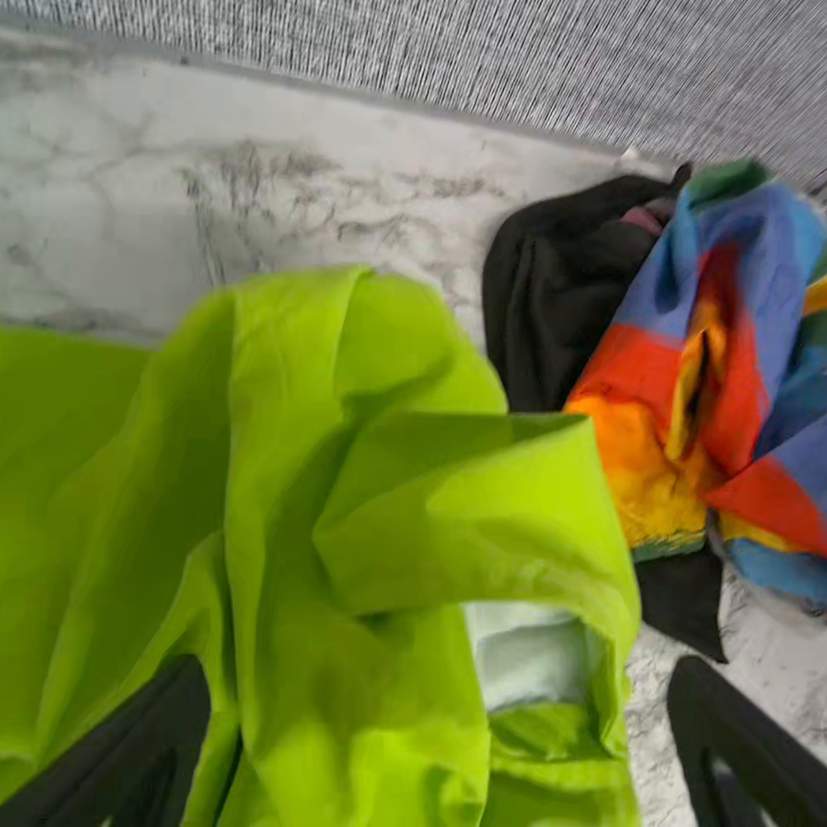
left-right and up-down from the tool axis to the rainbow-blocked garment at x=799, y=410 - 25.1 centimeters right / 6.3 centimeters down
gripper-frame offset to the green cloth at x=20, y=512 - 18.0 centimeters left / 4.7 centimeters down / 11.0 centimeters forward
